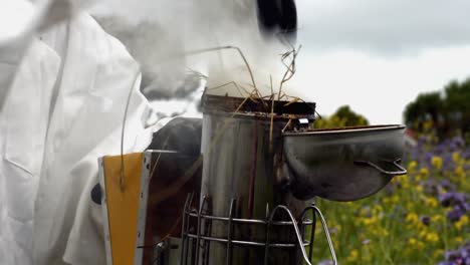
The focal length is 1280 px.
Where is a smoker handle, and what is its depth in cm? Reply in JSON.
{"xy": [384, 171], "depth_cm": 110.3}
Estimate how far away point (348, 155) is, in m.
1.093
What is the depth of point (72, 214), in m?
1.417
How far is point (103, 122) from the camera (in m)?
1.448
